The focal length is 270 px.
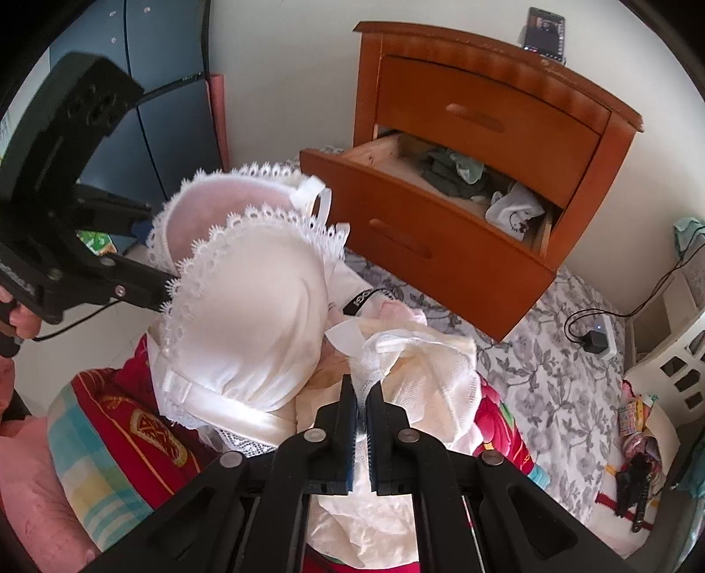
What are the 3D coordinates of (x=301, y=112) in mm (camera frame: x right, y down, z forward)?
(-248, -873, 948)

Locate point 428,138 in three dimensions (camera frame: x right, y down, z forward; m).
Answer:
(0.126, -0.305, 0.401)

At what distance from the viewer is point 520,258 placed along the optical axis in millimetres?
253

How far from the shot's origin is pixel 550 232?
1.207ft

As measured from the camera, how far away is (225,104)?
45.86 inches

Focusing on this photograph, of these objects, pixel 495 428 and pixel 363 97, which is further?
pixel 363 97

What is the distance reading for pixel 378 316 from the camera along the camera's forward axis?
22.5 centimetres

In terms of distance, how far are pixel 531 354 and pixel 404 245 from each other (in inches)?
14.53

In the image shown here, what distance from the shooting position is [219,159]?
1.367 metres

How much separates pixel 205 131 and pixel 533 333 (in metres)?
1.819

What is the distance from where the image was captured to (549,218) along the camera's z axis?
365 mm

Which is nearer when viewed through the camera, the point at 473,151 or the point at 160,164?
the point at 473,151

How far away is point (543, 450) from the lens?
0.361m

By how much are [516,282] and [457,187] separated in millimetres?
284

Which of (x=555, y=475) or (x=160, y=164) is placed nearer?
(x=555, y=475)

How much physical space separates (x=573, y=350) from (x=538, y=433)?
24.3 centimetres

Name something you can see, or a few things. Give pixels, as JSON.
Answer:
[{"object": "red patterned quilt", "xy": [131, 423]}, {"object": "bra", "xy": [247, 300]}, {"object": "phone", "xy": [544, 31]}, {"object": "cream lace undergarment", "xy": [432, 366]}, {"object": "nightstand", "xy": [493, 88]}]

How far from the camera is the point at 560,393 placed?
42.5 centimetres
